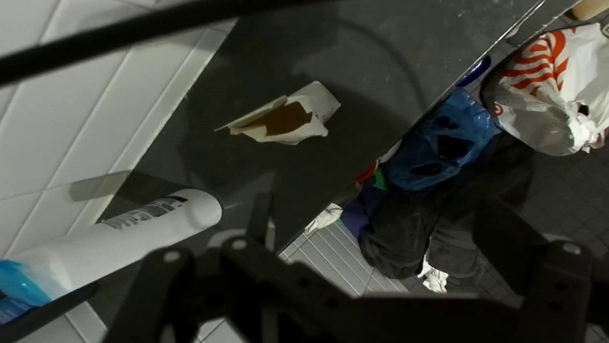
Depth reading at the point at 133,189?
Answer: Around 471 mm.
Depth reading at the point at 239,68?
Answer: Close to 395 mm.
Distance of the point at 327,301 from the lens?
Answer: It's about 84 mm away.
